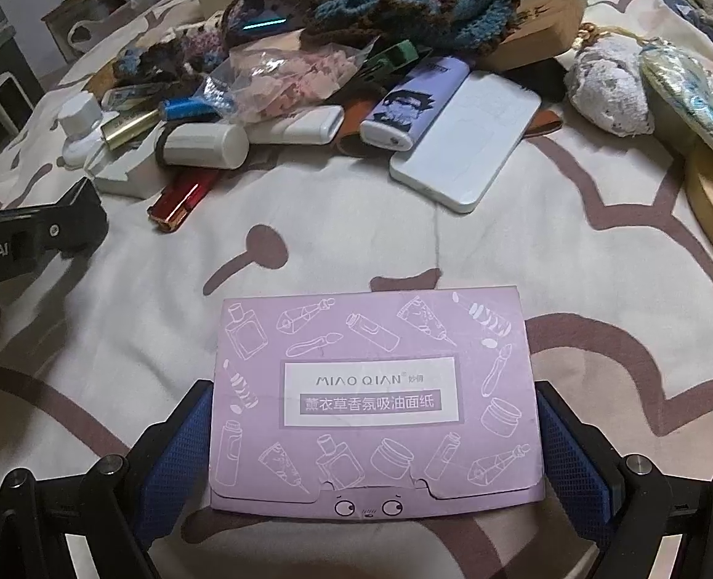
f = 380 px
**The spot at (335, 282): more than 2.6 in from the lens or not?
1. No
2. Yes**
2

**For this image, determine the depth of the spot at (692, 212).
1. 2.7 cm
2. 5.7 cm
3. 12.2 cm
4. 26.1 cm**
3

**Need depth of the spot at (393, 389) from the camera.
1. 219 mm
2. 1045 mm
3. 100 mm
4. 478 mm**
3

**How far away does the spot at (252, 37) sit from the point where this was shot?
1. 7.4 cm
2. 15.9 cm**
2

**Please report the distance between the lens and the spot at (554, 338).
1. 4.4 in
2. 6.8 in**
1

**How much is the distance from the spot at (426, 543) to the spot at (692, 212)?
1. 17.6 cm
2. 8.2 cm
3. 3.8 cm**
1

